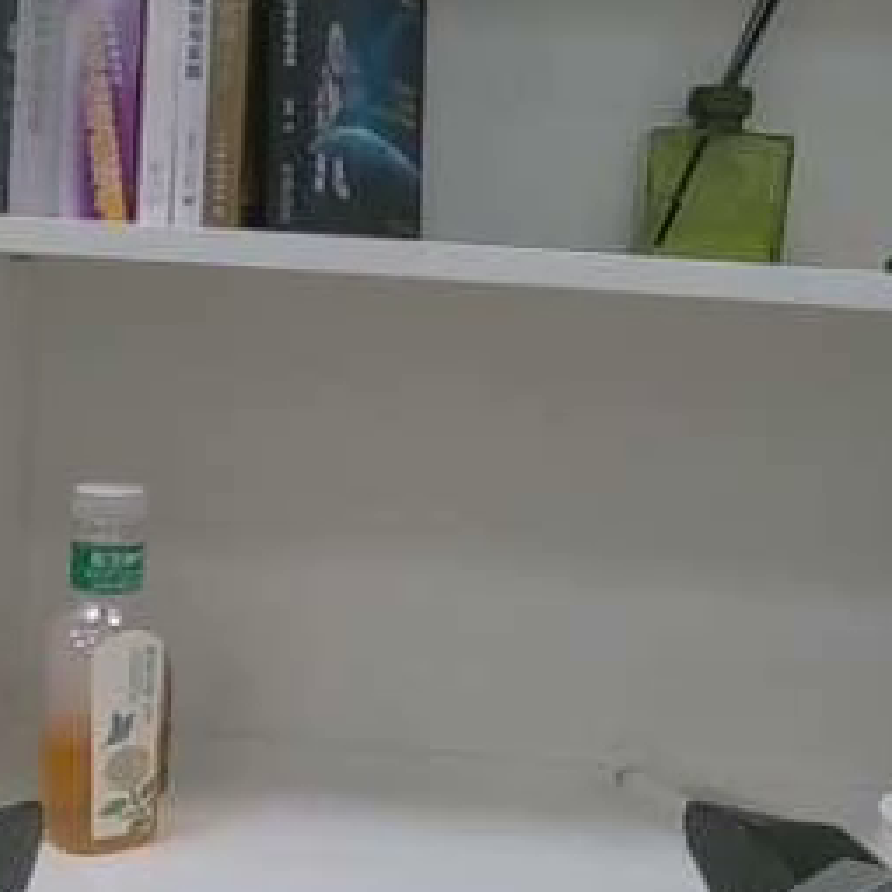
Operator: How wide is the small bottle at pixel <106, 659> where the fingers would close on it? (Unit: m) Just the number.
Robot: 0.062
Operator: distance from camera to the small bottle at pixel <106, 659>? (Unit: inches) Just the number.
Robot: 28.3
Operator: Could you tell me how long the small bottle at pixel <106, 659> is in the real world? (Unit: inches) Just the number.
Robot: 7.8
